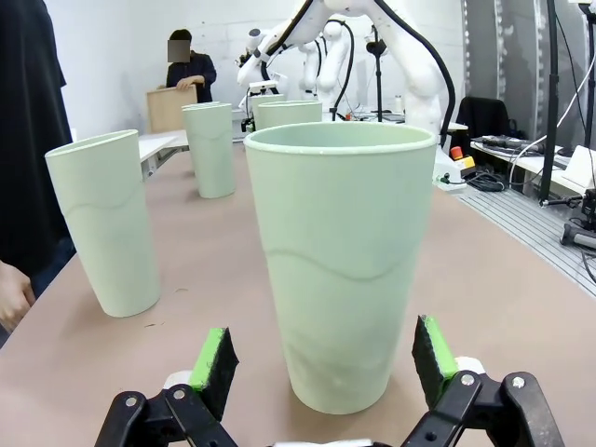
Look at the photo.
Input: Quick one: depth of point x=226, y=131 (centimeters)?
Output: Estimated at 55.5 centimeters.
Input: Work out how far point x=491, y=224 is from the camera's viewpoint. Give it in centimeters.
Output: I'd say 42.5 centimeters.
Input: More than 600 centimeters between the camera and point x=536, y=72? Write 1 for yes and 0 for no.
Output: 0
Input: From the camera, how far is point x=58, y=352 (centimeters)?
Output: Looks like 23.3 centimeters.
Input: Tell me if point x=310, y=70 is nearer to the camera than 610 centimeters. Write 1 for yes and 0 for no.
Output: 1
